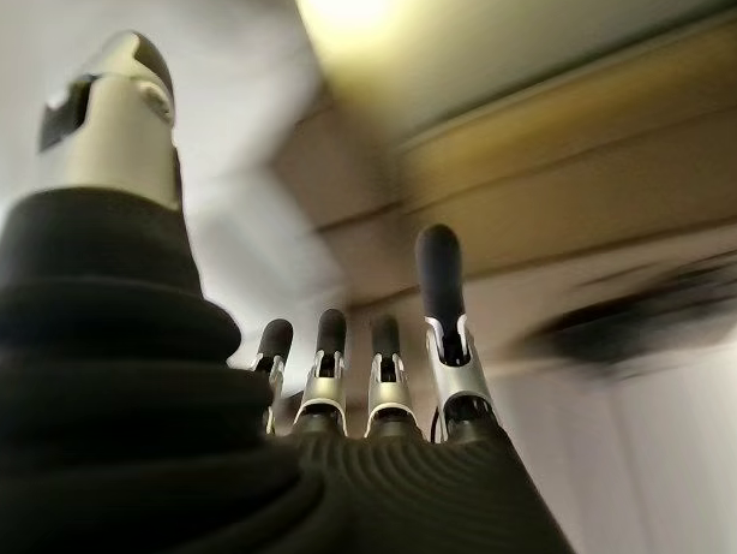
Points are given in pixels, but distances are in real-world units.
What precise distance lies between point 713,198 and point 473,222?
0.218 meters

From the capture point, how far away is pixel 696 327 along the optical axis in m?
0.530

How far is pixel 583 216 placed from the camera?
43.0 cm

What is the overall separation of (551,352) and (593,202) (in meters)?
0.247

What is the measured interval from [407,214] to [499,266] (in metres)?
0.159

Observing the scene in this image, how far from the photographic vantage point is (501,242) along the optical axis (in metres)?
0.459

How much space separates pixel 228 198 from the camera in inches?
20.10

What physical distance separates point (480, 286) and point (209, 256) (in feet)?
1.141

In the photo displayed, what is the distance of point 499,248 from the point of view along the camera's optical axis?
0.457 m

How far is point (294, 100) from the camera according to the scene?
0.426m

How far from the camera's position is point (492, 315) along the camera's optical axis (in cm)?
51.7

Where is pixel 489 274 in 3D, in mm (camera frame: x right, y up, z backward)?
(144, 5, -462)

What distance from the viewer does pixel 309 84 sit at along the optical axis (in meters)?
0.419

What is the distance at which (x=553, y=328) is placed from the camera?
0.534 m

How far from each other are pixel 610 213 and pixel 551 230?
5.6cm

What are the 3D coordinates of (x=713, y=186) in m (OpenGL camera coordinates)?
(0.328, 0.088, -0.383)

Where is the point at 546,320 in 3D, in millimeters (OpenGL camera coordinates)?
(232, -54, -519)
